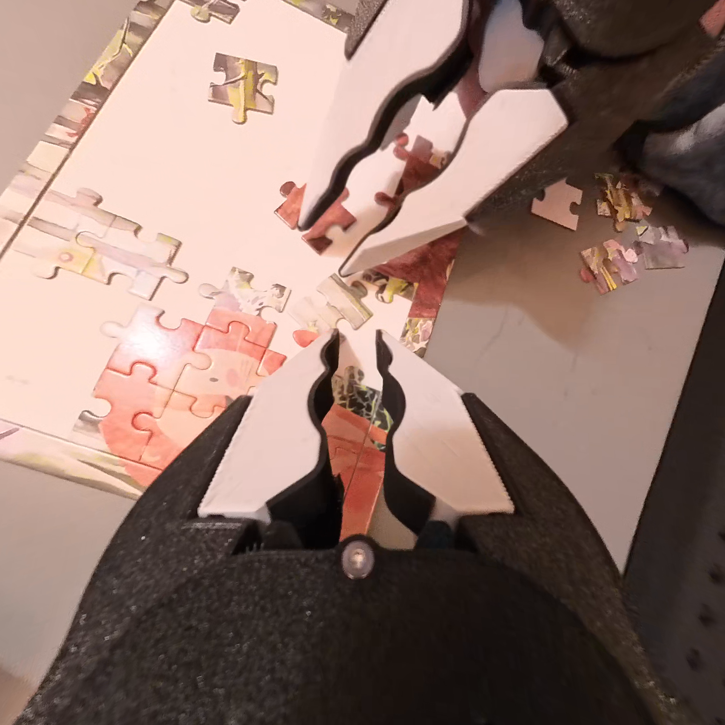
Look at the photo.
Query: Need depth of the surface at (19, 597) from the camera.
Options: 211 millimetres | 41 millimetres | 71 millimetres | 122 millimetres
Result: 122 millimetres
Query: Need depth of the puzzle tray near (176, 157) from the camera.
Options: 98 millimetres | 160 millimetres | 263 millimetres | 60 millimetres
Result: 160 millimetres
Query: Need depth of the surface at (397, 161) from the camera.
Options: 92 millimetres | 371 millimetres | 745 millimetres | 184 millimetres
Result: 184 millimetres
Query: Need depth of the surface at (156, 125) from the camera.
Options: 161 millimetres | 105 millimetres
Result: 161 millimetres
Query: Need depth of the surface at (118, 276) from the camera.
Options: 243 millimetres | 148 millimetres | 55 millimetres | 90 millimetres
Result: 148 millimetres
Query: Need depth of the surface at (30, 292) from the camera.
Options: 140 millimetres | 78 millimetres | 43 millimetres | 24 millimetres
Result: 140 millimetres
